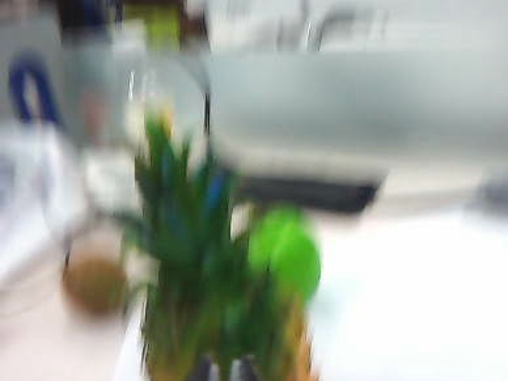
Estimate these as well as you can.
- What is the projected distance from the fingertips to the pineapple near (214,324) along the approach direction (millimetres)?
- Along the gripper's pointing direction, the pineapple near (214,324) lies ahead of the fingertips by 148 millimetres.
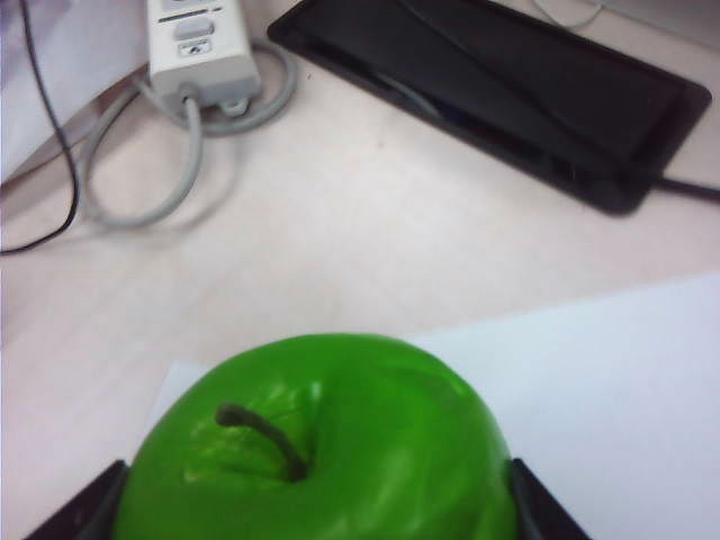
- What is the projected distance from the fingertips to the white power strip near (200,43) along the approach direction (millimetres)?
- Along the gripper's pointing direction, the white power strip near (200,43) lies ahead of the fingertips by 245 millimetres.
